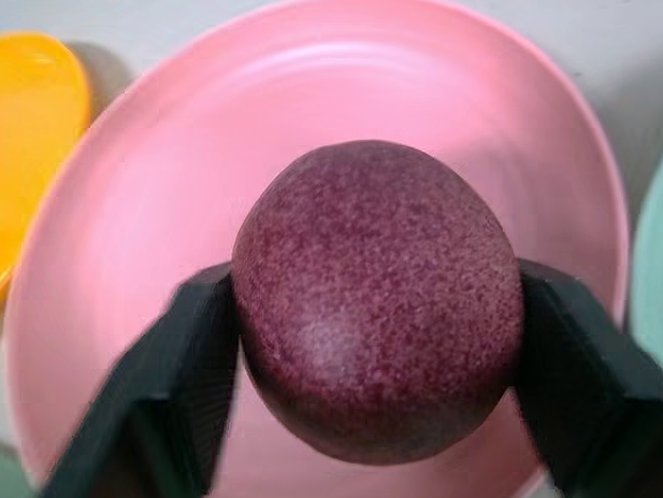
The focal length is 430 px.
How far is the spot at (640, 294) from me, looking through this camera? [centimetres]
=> about 9.8 centimetres
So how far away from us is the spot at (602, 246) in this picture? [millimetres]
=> about 107 millimetres
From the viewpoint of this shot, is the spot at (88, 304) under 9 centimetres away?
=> no
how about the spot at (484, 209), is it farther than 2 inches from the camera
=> yes
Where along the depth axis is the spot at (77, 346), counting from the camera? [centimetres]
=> about 15.2 centimetres
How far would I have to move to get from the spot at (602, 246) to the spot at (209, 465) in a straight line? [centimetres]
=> about 10.2 centimetres
